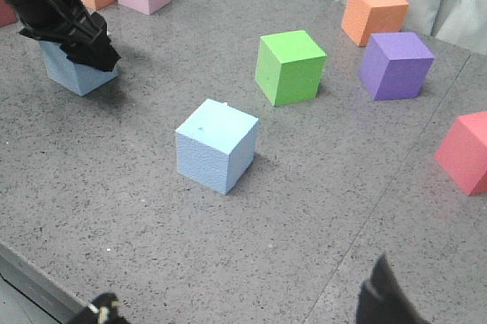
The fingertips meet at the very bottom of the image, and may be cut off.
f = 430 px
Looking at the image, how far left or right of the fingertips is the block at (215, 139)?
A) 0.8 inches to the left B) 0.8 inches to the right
A)
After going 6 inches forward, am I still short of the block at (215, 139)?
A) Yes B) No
A)
